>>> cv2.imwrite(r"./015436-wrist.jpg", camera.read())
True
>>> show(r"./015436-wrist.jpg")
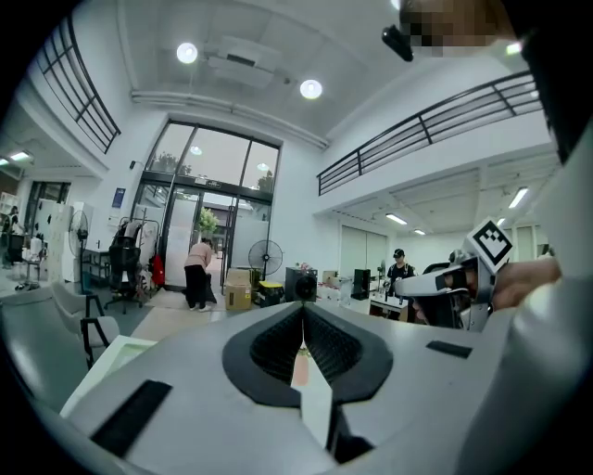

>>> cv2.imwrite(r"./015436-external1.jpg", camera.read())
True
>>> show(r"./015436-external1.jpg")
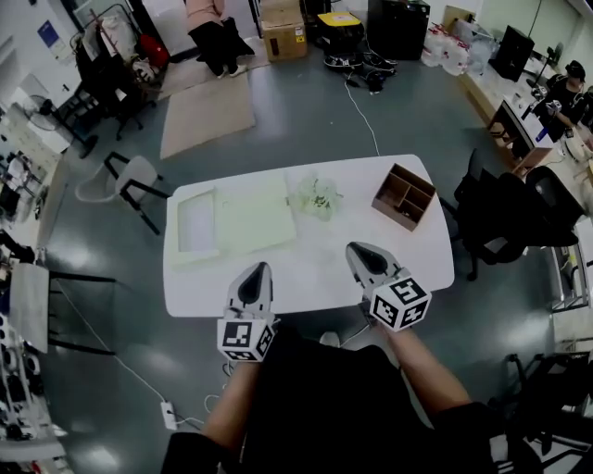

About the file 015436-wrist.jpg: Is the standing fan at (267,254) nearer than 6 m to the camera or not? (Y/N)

Y

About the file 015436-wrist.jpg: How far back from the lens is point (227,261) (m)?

3.05 m

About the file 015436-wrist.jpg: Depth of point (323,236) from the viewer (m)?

4.17 m

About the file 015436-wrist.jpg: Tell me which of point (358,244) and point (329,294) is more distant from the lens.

point (358,244)

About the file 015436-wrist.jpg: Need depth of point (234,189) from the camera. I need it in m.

3.21 m

